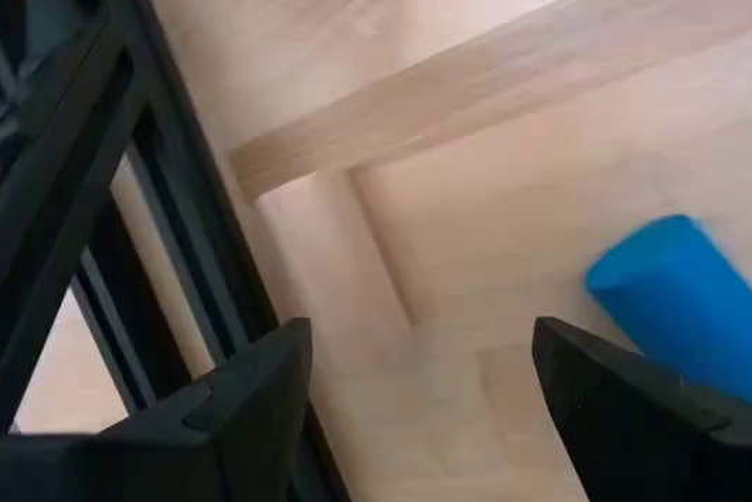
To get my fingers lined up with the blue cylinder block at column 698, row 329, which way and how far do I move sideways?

right by 7.2 centimetres

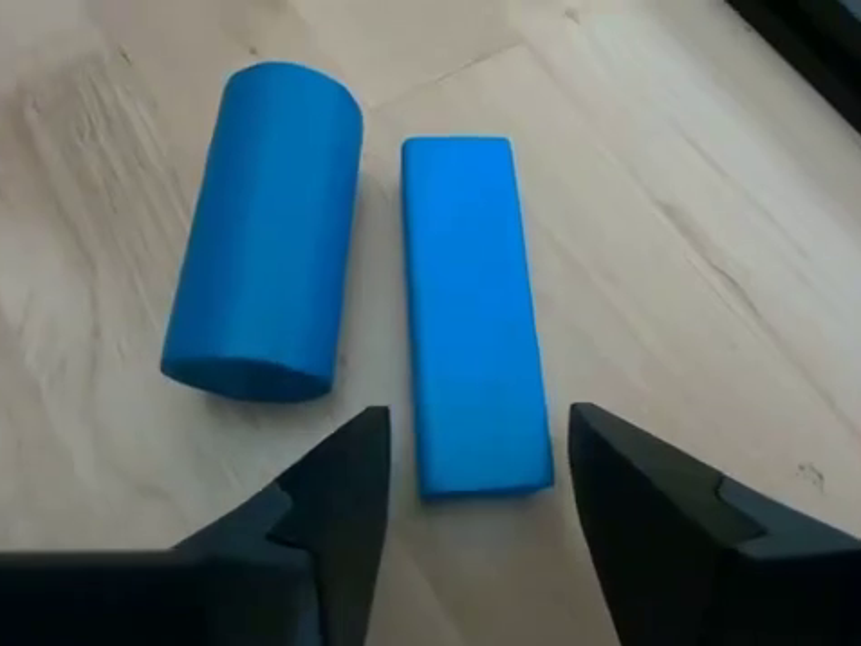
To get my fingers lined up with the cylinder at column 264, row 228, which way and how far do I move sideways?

left by 3.9 centimetres

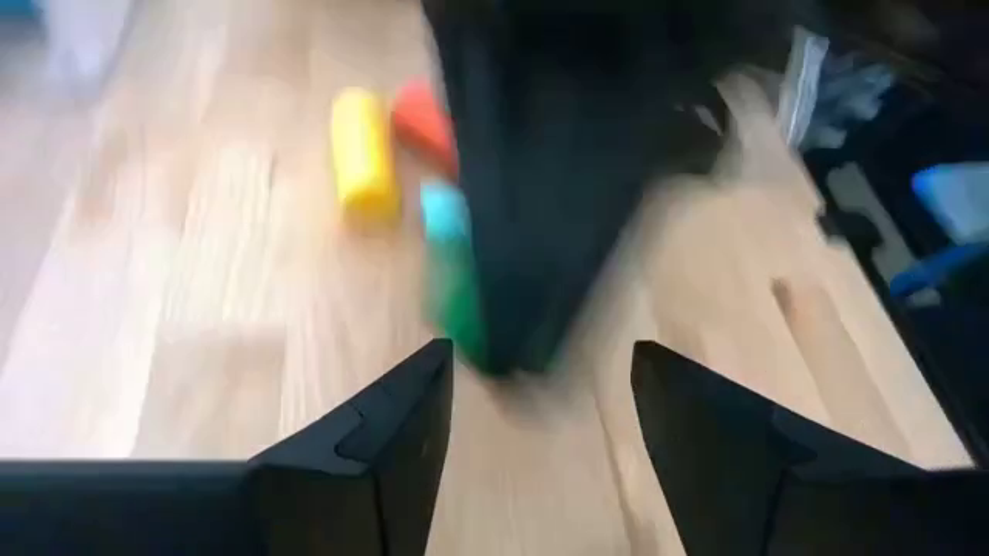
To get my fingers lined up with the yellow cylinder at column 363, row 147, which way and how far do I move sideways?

left by 7.7 centimetres

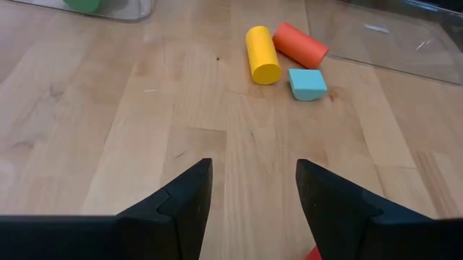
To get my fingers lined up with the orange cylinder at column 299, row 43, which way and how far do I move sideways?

right by 6.2 centimetres

